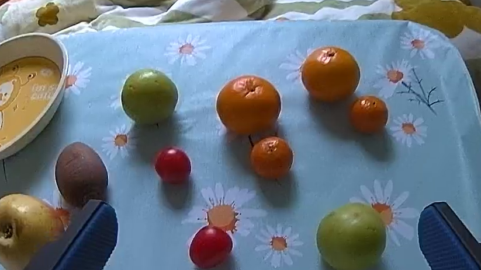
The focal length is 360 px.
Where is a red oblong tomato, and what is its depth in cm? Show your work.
Location: (210, 246)
Opposite edges: (193, 237), (226, 258)
Size in pixels = sqrt((226 - 193)**2 + (258 - 237)**2) = 39 px
Actual size ~ 2.9 cm
Distance from the camera = focal length * actual size / size in pixels = 360 * 2.9 / 39 = 26.8 cm
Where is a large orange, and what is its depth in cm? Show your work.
Location: (249, 102)
Opposite edges: (216, 105), (280, 105)
Size in pixels = 280 - 216 = 64 px
Actual size ~ 5.7 cm
Distance from the camera = focal length * actual size / size in pixels = 360 * 5.7 / 64 = 32.1 cm
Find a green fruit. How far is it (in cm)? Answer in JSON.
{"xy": [350, 234], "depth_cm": 23.3}
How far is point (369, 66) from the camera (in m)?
0.401
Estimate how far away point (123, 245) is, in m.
0.270
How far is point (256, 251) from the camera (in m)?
0.270
